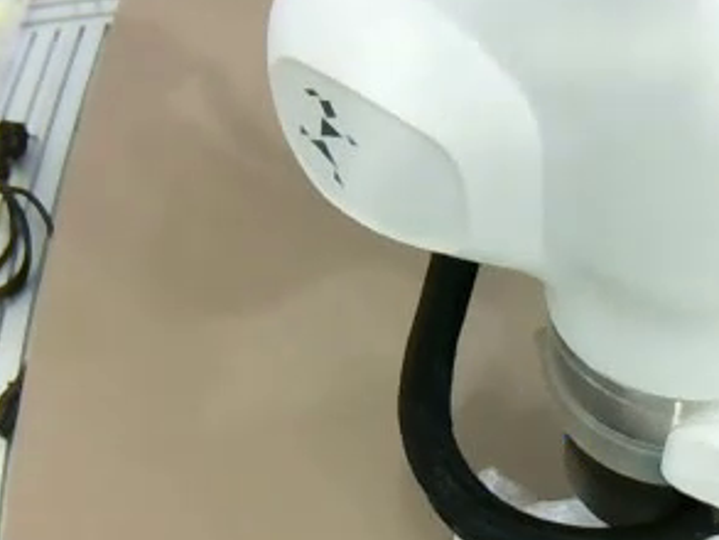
### If you stretched a string from the point at (x=158, y=131) straight to the point at (x=330, y=310), how long would it be?
[a] 12 inches
[b] 8 inches
b

### From where this photo was taken, how far away is the point at (x=195, y=175)?
[a] 13 inches
[b] 25 inches
b

### What is the distance between the camera and the point at (x=330, y=362)?
[a] 6 inches
[b] 21 inches
[c] 12 inches
b

